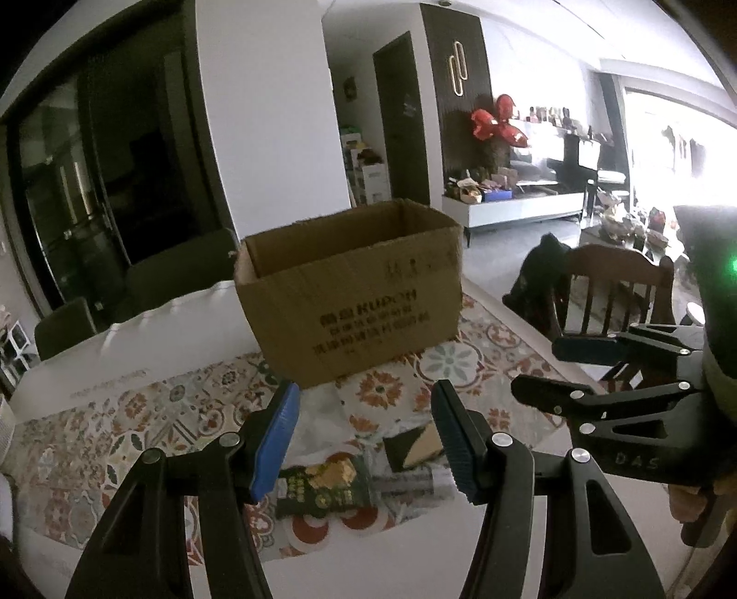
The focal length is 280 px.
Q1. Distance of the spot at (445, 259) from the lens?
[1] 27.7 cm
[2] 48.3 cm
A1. 1

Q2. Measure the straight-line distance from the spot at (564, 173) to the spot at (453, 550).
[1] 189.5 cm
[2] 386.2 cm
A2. 2

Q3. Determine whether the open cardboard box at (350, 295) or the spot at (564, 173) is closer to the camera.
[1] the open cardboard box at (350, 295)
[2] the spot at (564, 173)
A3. 1

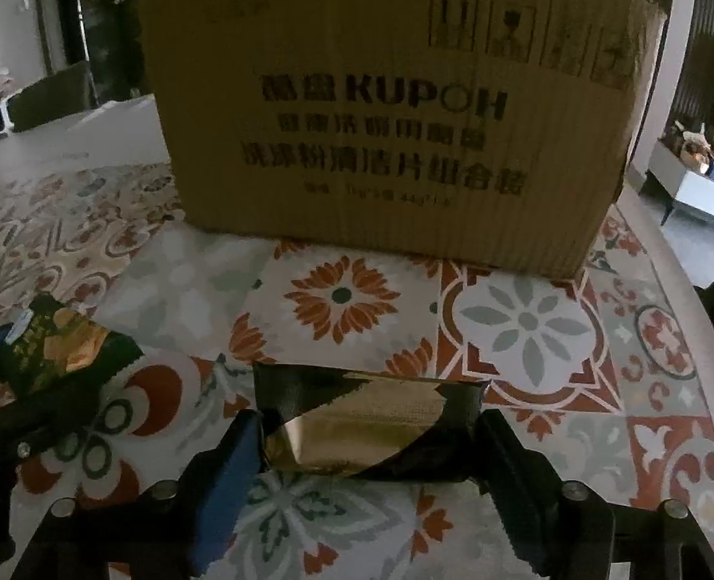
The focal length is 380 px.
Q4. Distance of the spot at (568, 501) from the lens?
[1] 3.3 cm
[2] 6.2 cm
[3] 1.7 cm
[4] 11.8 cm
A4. 2

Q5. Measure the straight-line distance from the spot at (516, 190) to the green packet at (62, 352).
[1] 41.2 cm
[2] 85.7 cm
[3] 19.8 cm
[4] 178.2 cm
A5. 3

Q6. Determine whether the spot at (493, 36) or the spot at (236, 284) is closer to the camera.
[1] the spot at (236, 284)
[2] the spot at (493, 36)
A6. 2

